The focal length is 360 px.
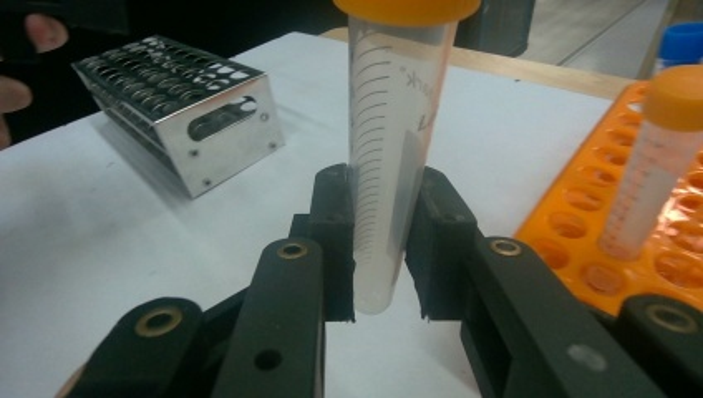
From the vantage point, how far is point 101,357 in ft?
0.165

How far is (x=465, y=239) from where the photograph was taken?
0.252ft

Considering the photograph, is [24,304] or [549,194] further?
[24,304]

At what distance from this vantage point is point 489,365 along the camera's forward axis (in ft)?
0.218

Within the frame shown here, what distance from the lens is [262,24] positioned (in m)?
0.705

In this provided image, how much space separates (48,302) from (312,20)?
70.0 centimetres

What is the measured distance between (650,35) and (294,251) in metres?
2.835

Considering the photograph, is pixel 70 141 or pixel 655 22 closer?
pixel 70 141

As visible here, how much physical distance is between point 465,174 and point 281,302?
0.832 ft

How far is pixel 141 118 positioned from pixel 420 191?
0.984 ft

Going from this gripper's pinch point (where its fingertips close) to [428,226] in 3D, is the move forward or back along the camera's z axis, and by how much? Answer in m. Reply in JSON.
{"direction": "back", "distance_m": 0.033}

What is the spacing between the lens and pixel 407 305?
20.9 centimetres

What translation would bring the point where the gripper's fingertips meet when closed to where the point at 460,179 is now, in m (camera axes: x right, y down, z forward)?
(0.077, -0.021, 0.171)

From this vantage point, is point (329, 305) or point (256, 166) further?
point (256, 166)

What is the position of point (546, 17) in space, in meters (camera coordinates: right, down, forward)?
(1.361, -1.264, 2.493)

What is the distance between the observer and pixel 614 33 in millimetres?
2165

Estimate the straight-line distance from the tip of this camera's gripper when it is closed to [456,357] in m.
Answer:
0.113

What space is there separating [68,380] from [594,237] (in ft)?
0.939

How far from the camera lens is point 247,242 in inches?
10.33

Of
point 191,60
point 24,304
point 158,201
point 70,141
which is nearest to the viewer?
point 24,304

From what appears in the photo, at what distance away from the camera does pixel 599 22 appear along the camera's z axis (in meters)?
2.329

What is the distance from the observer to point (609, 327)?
6.4 cm

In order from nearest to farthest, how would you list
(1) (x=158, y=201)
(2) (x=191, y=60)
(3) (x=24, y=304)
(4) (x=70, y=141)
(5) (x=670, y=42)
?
1. (5) (x=670, y=42)
2. (3) (x=24, y=304)
3. (1) (x=158, y=201)
4. (2) (x=191, y=60)
5. (4) (x=70, y=141)

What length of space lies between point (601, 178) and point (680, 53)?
7.5 cm

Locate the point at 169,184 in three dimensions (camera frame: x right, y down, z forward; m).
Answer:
(-0.165, -0.013, 0.328)

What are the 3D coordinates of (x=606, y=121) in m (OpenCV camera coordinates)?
(0.169, -0.051, 0.237)

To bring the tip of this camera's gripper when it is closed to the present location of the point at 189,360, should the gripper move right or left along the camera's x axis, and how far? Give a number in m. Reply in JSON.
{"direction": "left", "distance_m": 0.033}
